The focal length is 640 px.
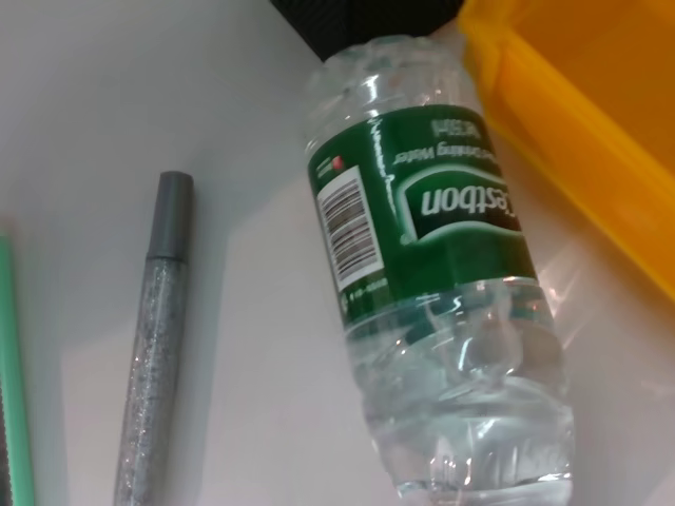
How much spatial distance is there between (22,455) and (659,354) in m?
0.213

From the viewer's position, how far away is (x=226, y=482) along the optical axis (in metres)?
0.206

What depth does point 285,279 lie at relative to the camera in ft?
0.746

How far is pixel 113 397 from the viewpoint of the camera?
0.214 m

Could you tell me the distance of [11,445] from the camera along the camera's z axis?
0.674ft

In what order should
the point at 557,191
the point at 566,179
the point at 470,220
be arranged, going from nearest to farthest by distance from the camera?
the point at 470,220 < the point at 566,179 < the point at 557,191

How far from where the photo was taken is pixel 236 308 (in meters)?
0.224

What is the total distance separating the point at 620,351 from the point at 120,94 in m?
0.207

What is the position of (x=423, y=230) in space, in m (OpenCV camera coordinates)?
(0.021, -0.007, 0.171)

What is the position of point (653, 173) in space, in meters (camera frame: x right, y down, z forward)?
(0.084, -0.022, 0.175)

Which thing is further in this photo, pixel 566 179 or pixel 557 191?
pixel 557 191

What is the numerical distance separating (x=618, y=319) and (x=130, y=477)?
169 millimetres

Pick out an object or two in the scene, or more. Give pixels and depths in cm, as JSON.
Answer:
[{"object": "bottle", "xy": [443, 273], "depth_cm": 16.8}, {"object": "glue stick", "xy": [153, 348], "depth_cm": 20.9}]

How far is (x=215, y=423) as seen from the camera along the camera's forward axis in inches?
8.33

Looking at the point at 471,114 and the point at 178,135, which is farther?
the point at 178,135

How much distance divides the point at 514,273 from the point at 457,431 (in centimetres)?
4.5

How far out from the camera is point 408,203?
17.4 centimetres

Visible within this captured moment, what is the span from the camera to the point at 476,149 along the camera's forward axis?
18.5cm
